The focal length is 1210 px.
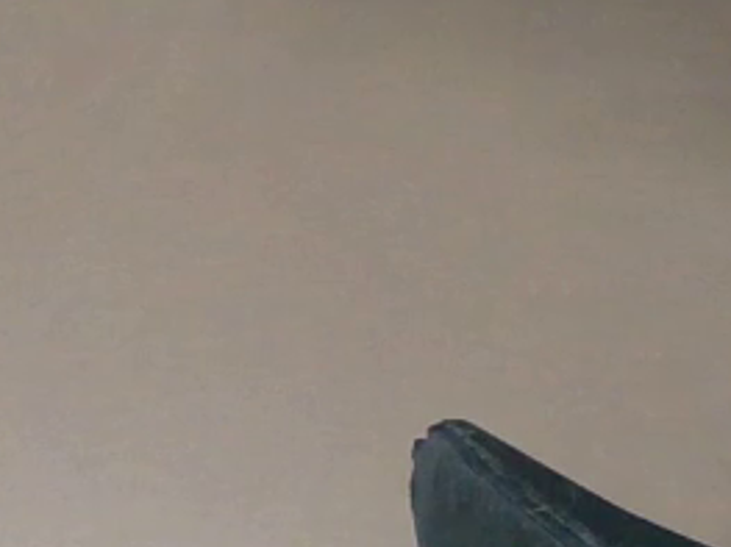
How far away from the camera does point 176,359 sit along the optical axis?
0.28 meters

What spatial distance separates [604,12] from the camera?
252mm

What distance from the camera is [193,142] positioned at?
0.893 ft

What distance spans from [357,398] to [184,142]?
2.73 inches

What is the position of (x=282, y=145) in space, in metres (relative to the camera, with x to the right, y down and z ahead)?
(-0.019, -0.028, 0.268)

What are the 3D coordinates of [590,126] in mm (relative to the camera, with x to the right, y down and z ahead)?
(43, -29, 256)

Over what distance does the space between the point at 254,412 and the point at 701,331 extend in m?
0.10

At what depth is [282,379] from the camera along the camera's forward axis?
0.28 meters

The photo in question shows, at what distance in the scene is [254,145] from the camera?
0.884ft

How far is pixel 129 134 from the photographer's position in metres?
0.27

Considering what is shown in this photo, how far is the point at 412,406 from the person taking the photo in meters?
0.27

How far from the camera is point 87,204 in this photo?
27.9cm

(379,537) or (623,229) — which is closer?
(623,229)

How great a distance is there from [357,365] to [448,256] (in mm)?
32

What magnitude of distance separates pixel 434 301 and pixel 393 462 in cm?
3.8

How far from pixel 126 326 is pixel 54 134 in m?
0.05

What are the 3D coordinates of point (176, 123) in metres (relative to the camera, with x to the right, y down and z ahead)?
(-0.043, -0.034, 0.272)

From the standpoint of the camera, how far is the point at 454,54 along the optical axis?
0.848 ft
